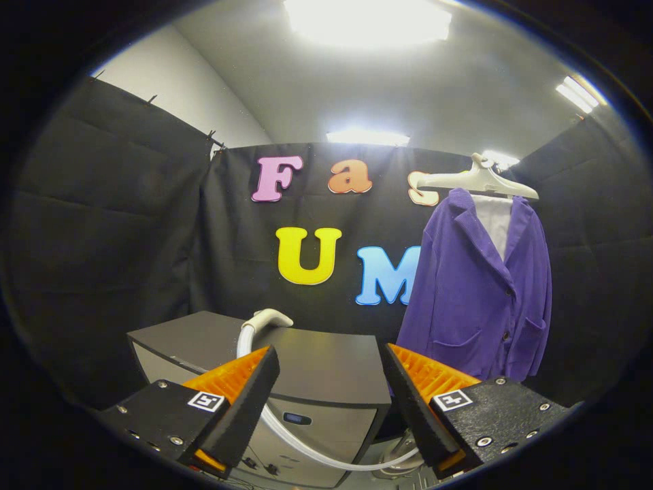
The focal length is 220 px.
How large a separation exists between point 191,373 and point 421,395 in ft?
1.283

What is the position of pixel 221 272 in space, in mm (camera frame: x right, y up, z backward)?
(-515, -150, -1001)

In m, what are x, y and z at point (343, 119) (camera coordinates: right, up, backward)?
(0.206, 1.798, -2.364)

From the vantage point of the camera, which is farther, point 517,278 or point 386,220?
point 386,220

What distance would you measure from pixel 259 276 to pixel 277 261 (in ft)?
0.407

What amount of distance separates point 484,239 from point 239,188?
113.6 centimetres

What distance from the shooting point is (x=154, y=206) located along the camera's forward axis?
2.608ft

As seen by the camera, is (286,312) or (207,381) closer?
(207,381)

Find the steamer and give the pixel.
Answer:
[400, 457]

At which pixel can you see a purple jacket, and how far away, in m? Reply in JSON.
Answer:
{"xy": [479, 288], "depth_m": 0.395}

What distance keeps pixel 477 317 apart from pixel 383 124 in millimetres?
2811

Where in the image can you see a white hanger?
(477, 180)

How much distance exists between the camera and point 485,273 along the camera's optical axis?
0.395 meters

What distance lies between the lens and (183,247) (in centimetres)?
96.0

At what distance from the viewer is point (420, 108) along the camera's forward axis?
6.269 feet

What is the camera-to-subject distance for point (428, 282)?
0.439 metres

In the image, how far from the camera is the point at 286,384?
30.3cm

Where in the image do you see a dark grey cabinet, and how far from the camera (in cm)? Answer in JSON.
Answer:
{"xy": [324, 367], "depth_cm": 36.7}

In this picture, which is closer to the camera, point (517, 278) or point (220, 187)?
point (517, 278)

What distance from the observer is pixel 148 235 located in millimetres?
774

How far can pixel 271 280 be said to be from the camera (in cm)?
104.5
